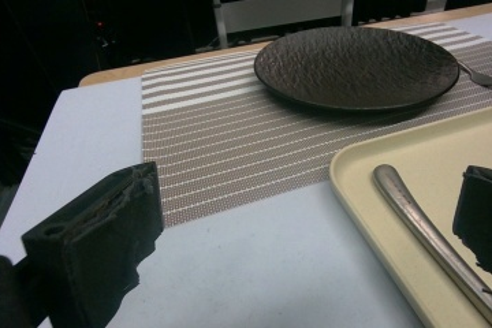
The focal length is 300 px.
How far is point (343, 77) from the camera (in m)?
0.318
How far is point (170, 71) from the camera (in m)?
0.370
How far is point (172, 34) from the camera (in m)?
1.488
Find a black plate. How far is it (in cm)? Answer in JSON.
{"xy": [351, 69], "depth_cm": 33.2}
